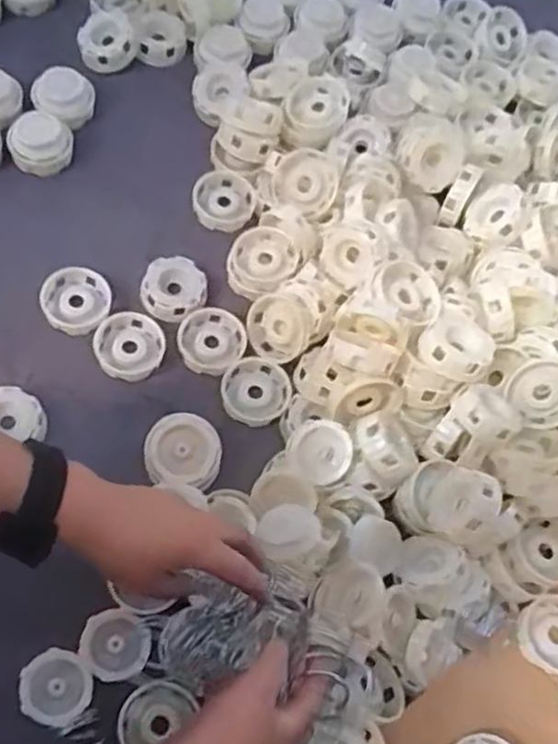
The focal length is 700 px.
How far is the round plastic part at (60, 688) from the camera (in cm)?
53.0
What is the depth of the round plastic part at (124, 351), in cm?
63.4
